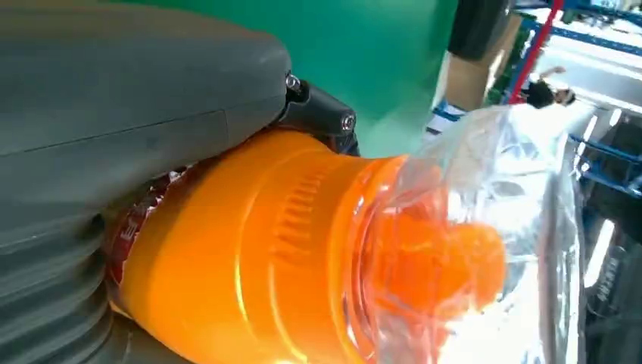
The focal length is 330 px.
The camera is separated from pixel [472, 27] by 77.7 cm.
